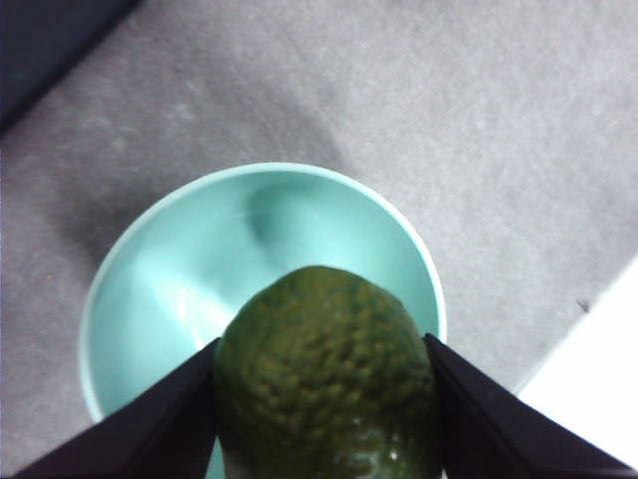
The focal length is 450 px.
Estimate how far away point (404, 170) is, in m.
0.212
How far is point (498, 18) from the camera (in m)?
0.213
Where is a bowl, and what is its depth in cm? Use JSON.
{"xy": [244, 225], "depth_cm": 19.2}
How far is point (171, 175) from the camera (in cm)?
19.1
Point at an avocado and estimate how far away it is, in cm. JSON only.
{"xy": [324, 379], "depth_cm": 8.4}
